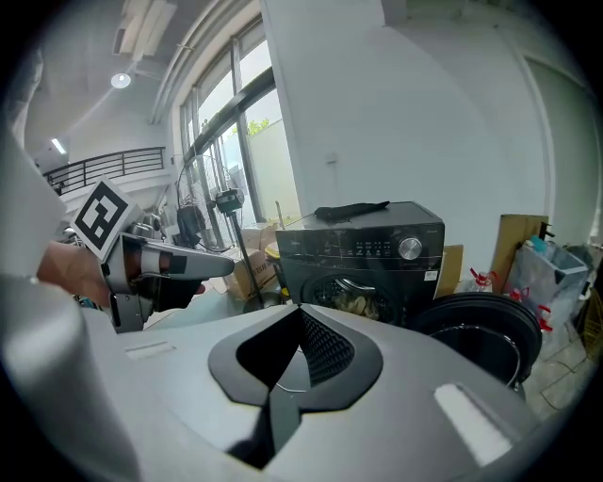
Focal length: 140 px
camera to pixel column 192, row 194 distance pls 283 cm.
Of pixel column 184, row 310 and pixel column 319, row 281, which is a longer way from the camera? Pixel column 184, row 310.
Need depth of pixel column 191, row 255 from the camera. 13 cm.
